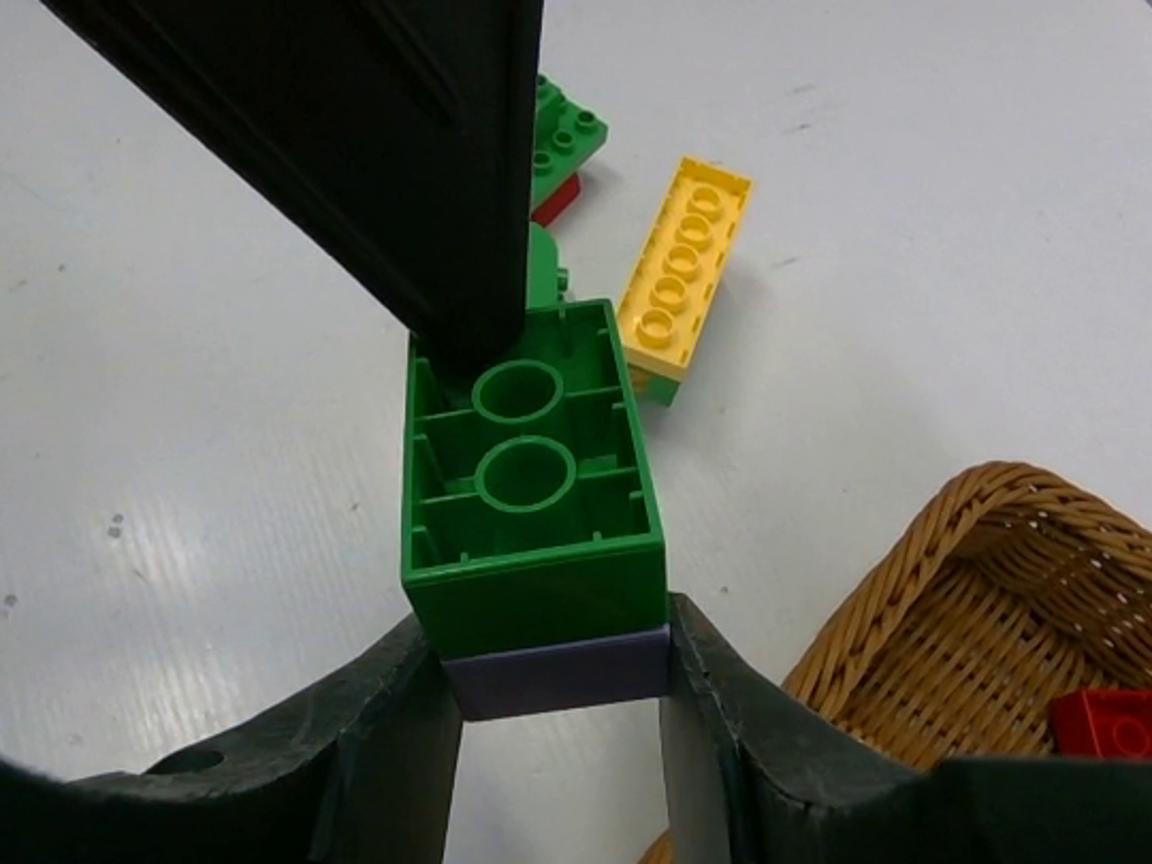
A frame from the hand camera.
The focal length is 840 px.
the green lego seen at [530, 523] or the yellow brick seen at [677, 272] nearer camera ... The green lego
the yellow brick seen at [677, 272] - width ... 0.030 m
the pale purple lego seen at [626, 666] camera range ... 0.124 m
